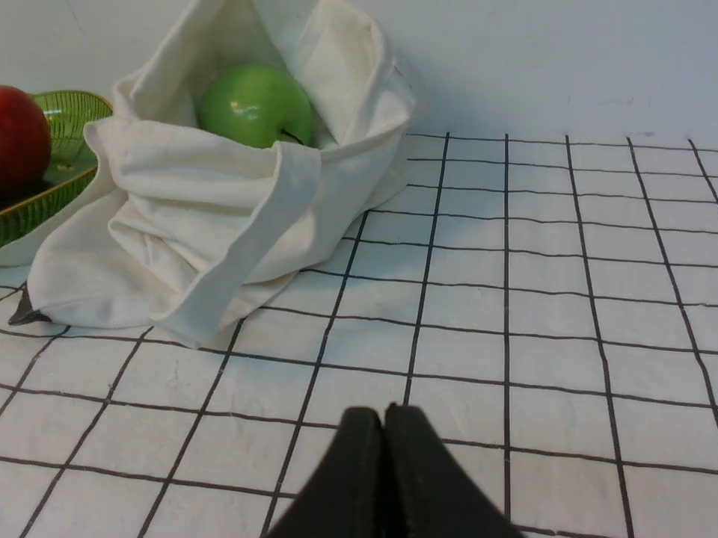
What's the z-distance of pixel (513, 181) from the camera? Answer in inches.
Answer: approx. 20.4 inches
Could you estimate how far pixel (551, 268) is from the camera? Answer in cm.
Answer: approx. 42.5 centimeters
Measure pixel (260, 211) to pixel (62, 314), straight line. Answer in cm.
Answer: approx. 13.8 centimeters
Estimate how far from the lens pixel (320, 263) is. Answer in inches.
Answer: approx. 17.1 inches
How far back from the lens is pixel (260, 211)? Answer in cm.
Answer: approx. 32.4 centimeters
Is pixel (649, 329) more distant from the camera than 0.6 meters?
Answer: no
